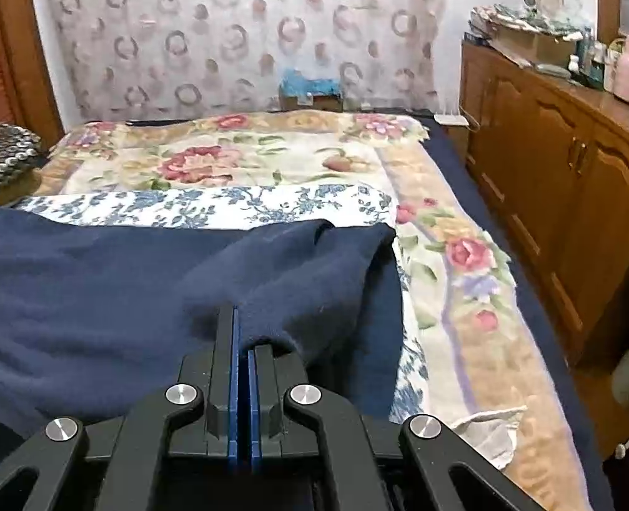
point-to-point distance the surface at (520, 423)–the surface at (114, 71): 238.1 cm
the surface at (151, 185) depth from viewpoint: 105.3 cm
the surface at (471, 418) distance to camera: 46.6 cm
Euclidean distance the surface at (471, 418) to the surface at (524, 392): 12.4 cm
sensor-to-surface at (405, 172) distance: 107.7 cm
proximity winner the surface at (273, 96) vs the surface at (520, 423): The surface at (520, 423)
